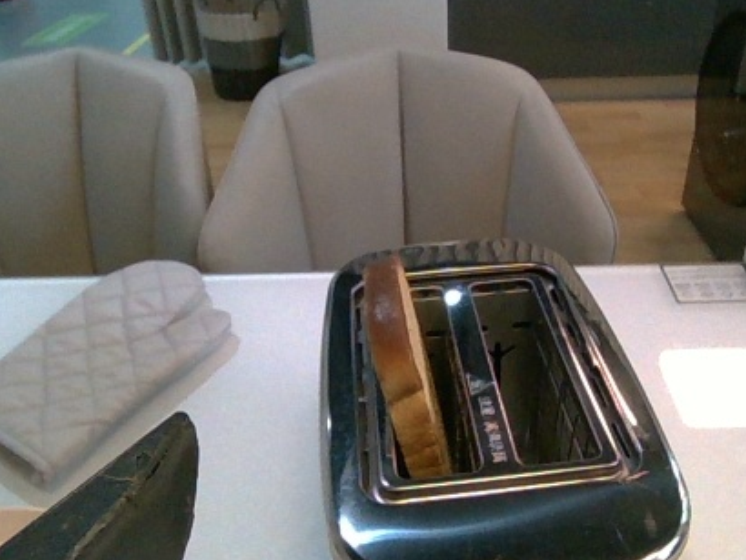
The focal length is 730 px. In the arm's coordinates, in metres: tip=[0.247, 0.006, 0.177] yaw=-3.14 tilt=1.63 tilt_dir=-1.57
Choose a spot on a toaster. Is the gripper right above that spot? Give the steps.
Toaster: at (499, 455)
Going straight down, the gripper lands: below the image
Gap right in the image ~ 0.015 m
Gap up in the image ~ 0.167 m
Image right, in the arm's axes = (cos(yaw), sin(yaw)) = (cos(-3.14), sin(-3.14)) = (-1.000, -0.002)
Image up, in the arm's axes = (-sin(yaw), cos(yaw)) = (0.002, -1.000)
Move = gap right * image right + gap up * image up = 0.015 * (-1.000, -0.002) + 0.167 * (0.002, -1.000) = (-0.015, -0.167) m
New position = tip + move = (0.247, 0.006) + (-0.015, -0.167) = (0.232, -0.161) m
Distance to move = sqrt((-0.015)**2 + (-0.167)**2) = 0.168 m
Lined up (within 0.02 m)? 0.168 >= 0.02, so no
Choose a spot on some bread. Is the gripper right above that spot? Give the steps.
Bread: at (403, 362)
Going straight down, the gripper lands: below the image
Gap right in the image ~ -0.026 m
Gap up in the image ~ 0.188 m
Image right, in the arm's axes = (cos(yaw), sin(yaw)) = (cos(-3.14), sin(-3.14)) = (-1.000, -0.002)
Image up, in the arm's axes = (-sin(yaw), cos(yaw)) = (0.002, -1.000)
Move = gap right * image right + gap up * image up = -0.026 * (-1.000, -0.002) + 0.188 * (0.002, -1.000) = (0.026, -0.188) m
New position = tip + move = (0.247, 0.006) + (0.026, -0.188) = (0.273, -0.182) m
Distance to move = sqrt(0.026**2 + (-0.188)**2) = 0.190 m
Lined up (within 0.02 m)? 0.190 >= 0.02, so no
